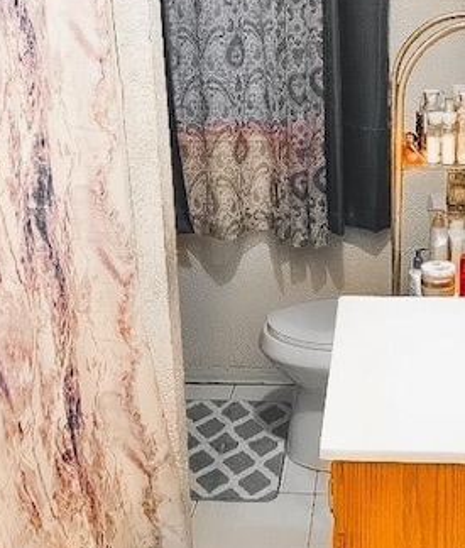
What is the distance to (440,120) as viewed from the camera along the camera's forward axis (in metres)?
1.93

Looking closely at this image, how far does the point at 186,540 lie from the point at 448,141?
1.10 metres

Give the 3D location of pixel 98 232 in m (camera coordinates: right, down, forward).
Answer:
(-0.25, -0.08, 1.76)

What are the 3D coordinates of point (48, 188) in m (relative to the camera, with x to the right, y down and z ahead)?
(-0.30, -0.14, 1.53)

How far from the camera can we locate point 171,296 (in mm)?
2067

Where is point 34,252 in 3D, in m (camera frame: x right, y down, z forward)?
(-0.31, -0.04, 1.48)

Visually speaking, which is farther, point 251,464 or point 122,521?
point 251,464

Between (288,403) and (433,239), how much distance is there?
46.9 inches

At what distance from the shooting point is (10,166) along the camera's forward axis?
1392 millimetres

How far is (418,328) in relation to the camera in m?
1.77

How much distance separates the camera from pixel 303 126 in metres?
2.74

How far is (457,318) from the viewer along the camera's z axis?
5.93ft

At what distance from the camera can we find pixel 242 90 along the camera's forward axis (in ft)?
8.97

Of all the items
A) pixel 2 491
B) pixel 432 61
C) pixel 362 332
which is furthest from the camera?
pixel 432 61

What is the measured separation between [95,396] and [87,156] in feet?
1.50

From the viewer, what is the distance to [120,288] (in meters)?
1.85

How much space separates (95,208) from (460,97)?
829 mm

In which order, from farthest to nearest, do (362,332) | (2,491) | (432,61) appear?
1. (432,61)
2. (362,332)
3. (2,491)

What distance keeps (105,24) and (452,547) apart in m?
1.12

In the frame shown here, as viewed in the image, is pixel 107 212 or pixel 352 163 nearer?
pixel 107 212

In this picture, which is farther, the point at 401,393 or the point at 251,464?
the point at 251,464

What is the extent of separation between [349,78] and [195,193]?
0.60 meters

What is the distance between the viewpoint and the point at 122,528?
1.93m
